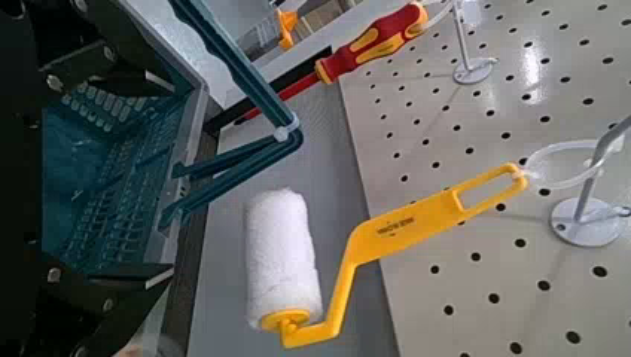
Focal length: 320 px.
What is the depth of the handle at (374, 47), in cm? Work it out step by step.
Physical size ~ 2.5 cm
Endpoints: (366, 32), (379, 57)
Apparent size = sqrt((379 - 366)**2 + (57 - 32)**2) = 28 px
Depth = focal length * physical size / apparent size = 320 * 2.5 / 28 = 28.6 cm
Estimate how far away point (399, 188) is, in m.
0.285
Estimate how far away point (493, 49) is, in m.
0.312
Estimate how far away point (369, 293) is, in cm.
28.5
